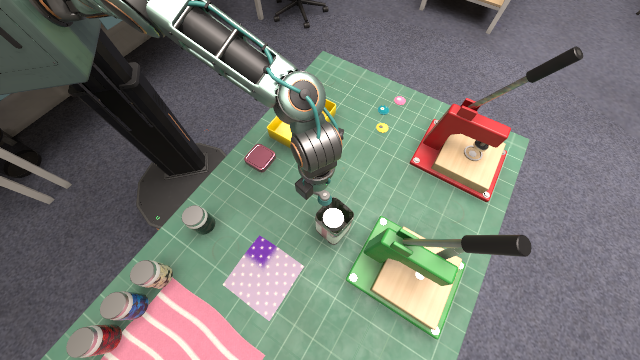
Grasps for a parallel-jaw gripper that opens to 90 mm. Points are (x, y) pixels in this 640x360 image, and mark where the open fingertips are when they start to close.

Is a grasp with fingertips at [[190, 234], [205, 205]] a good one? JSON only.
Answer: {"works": true}

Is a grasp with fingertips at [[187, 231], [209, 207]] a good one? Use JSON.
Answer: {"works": true}

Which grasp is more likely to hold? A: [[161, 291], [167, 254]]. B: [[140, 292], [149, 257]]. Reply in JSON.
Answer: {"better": "B", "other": "slips"}

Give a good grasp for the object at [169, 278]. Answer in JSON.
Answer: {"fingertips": [[143, 291], [158, 257]]}

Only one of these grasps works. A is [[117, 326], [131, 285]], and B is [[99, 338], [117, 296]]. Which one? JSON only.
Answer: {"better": "A", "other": "finger_hits_object"}

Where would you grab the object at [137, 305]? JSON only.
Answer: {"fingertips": [[117, 324], [129, 287]]}

